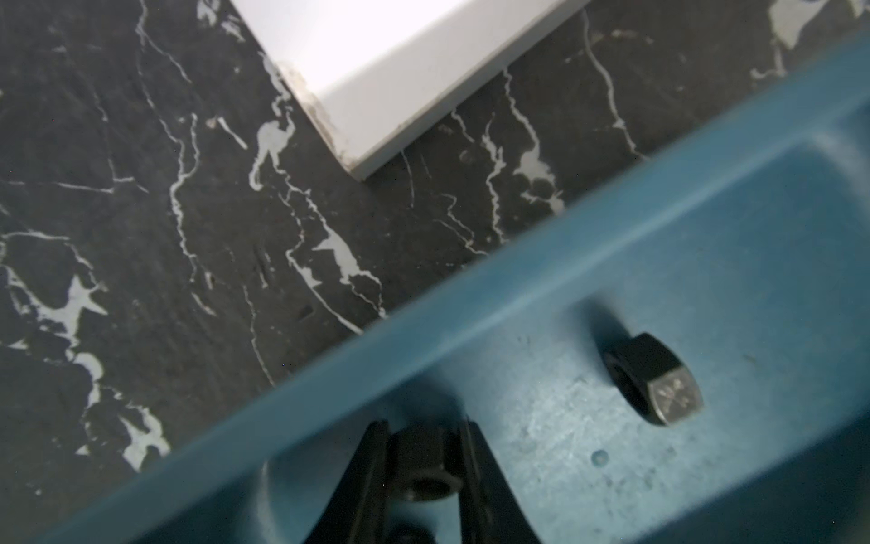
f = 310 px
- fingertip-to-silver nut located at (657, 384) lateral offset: Right by 5.9 centimetres.
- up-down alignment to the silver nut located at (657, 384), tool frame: Up by 2.8 centimetres.
